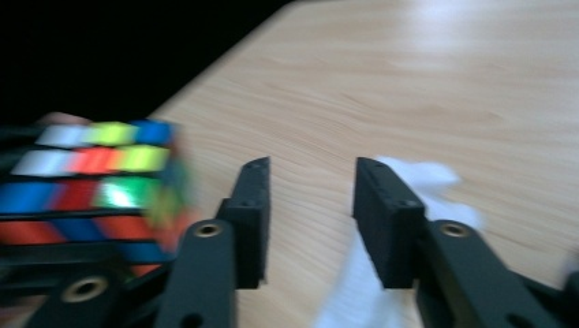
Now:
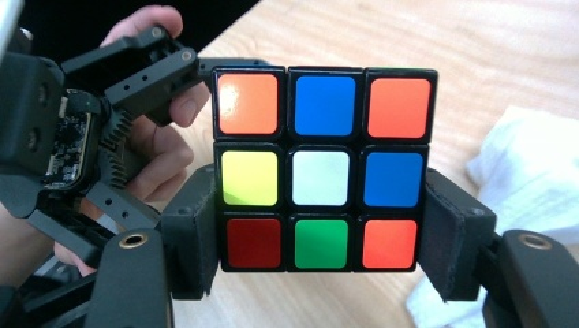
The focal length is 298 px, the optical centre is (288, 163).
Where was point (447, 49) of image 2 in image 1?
[336, 112]
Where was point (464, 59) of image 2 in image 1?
[350, 118]
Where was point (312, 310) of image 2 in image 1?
out of view
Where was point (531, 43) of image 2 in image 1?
[397, 100]
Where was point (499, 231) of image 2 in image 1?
hidden
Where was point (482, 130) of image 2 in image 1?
hidden
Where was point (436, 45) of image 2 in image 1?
[328, 110]
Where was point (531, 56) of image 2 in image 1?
[398, 111]
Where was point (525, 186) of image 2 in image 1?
hidden
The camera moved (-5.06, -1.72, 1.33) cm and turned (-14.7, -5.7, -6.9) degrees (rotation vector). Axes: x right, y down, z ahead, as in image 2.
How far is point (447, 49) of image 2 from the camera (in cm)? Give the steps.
Match in image 1: (336, 112)
Lens distortion: small
Without the rotation = (336, 112) rotated by (14.7, 5.7, 6.9) degrees = (384, 35)
Shift in x = 384 − 447 = -63 px
Pixels from centre = 384 − 288 = 96 px
Depth = (focal length × move right − pixels from centre × move ahead) ÷ shift = (298 × (-5.06) − 96 × 1.33) ÷ (-63) = (-1507.88 − 127.68) ÷ (-63) = -1635.56 ÷ (-63) = 26.0 cm
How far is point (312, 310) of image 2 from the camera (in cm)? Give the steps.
Match in image 1: out of view, so can't triangulate
Depth ≈ 18.3 cm
